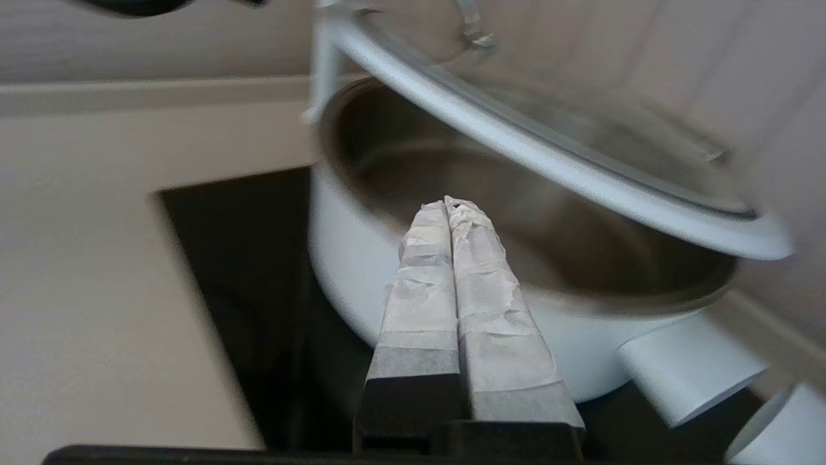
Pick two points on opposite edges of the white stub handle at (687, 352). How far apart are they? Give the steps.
Physical size ≈ 4.6 cm
Edge pixels: (671, 325), (717, 403)
Apparent size = √((717 − 671)² + (403 − 325)²) = 91 px
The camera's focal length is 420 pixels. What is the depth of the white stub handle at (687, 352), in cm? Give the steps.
Distance from the camera = focal length × physical size ÷ apparent size = 420 × 4.6 ÷ 91 = 21.2 cm
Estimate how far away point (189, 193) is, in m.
0.381
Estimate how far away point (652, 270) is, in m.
0.333
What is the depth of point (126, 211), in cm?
34.8
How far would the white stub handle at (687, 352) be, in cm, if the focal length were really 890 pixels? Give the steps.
Distance from the camera = focal length × physical size ÷ apparent size = 890 × 4.6 ÷ 91 = 45.0 cm
